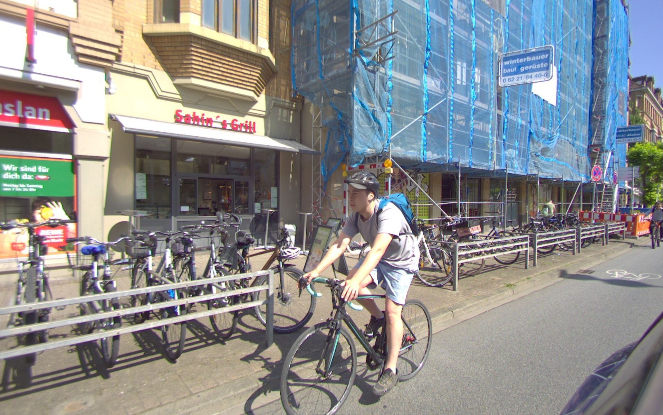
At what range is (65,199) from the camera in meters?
6.12

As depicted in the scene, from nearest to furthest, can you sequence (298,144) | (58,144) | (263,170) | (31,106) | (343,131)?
(31,106), (58,144), (343,131), (298,144), (263,170)

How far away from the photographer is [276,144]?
919 cm

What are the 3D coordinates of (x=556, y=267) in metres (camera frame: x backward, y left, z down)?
(-7.86, -5.25, 1.41)

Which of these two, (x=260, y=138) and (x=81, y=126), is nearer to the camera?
(x=81, y=126)

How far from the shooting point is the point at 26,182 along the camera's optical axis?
5782mm

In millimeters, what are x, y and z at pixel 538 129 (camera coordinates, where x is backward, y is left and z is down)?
(-14541, -8957, -3014)

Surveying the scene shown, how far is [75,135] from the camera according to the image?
5998 mm

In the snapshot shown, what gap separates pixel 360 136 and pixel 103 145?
574 centimetres

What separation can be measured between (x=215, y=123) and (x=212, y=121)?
3.3 inches

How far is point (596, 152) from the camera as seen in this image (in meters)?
23.0

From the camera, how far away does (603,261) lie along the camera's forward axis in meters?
9.40

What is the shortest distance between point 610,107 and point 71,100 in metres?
24.9

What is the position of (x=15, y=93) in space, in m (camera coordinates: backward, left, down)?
(-5.68, 5.17, -1.76)

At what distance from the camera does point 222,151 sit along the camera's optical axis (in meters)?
12.4

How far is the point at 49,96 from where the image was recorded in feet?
19.5

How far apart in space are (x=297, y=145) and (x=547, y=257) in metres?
7.46

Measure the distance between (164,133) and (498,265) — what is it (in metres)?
7.82

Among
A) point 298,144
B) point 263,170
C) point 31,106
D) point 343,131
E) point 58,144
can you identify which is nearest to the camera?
point 31,106

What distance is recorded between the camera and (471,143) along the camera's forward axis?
1112 cm

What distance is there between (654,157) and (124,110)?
35145 mm

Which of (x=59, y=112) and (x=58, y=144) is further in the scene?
(x=58, y=144)
